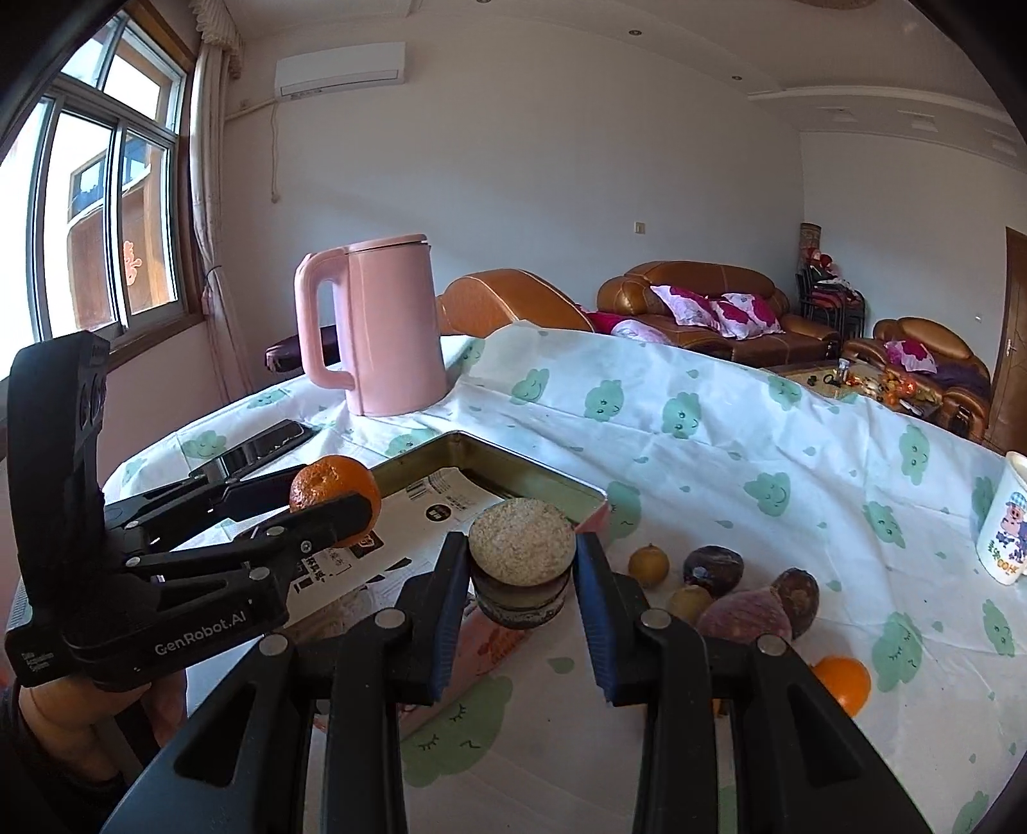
Query: Without touching the camera, which way should the dark round fruit located at (714, 568) be moved sideways so that it's centred horizontally in the frame?
Result: left
Query: Is the gripper opening of 5 cm wide enough to fit around the round brown layered snack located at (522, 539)? Answer yes or no.
Result: Yes
Query: Horizontally in the photo, is the path from the dark round fruit located at (714, 568) to the round brown layered snack to the right or to the left?
Result: left
Query: Is the round brown layered snack a place that the dark round fruit located at (714, 568) reaches by moving closer to the camera or farther from the camera?
Result: closer
